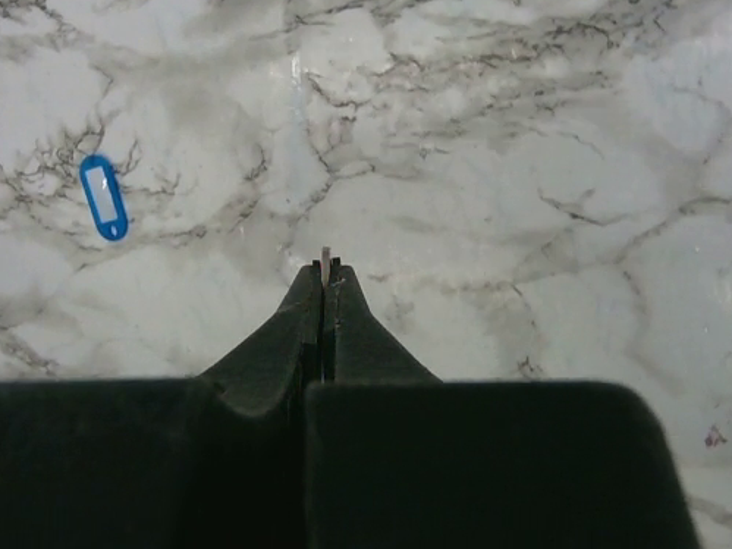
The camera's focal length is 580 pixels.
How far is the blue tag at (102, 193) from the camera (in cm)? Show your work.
Physical span: about 4.8 cm
Edge pixels: (91, 155), (116, 240)
Span in the image = sqrt((116 - 91)^2 + (240 - 155)^2) = 89 px
Distance = focal length * physical span / span in the image = 580 * 4.8 / 89 = 31.3 cm
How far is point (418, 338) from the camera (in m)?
0.257
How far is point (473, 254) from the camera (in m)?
0.241
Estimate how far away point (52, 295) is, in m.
0.349
